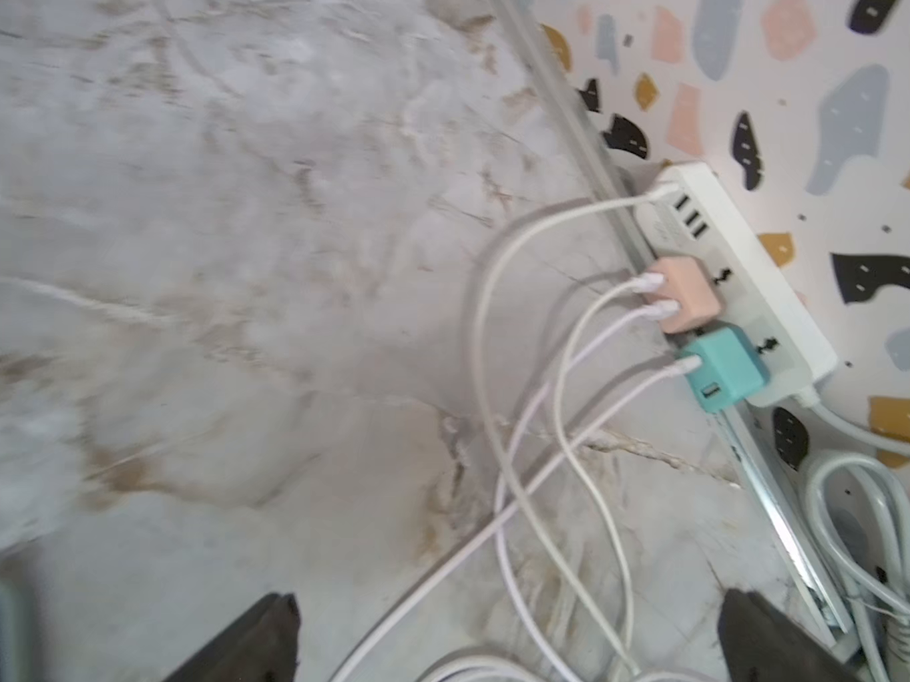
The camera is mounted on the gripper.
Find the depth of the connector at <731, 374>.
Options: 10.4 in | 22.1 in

10.4 in

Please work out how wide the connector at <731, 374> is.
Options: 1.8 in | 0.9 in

1.8 in

